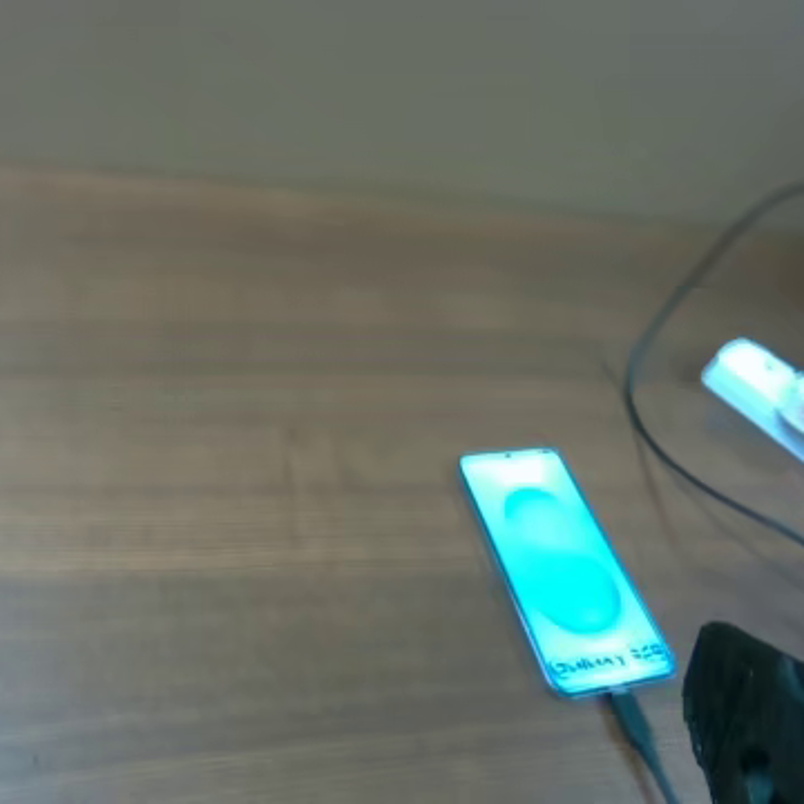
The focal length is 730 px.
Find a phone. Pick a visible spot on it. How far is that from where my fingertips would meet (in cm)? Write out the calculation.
Where the fingertips would meet: at (338, 661), depth ≈ 9.5 cm
Phone: at (595, 635), depth ≈ 36.6 cm
Forward = object depth - fingertip depth = 36.6 - 9.5 = 27.1 cm
Right of the fingertips ≈ 12.7 cm
Down from the fingertips ≈ 8.3 cm
Total distance = √(forward² + right² + down²) = √(27.1² + 12.7² + 8.3²) = 31.1 cm
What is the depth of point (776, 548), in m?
0.441
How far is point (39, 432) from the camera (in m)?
0.403
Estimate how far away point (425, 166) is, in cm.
64.9
